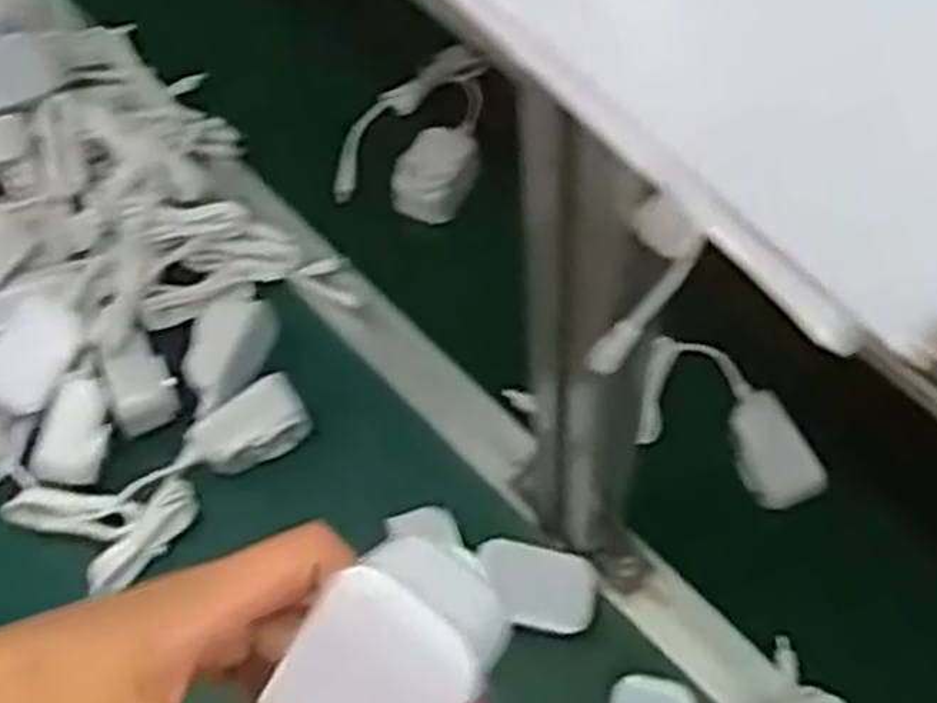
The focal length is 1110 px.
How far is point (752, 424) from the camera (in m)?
0.699
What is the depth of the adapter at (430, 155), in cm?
83.3
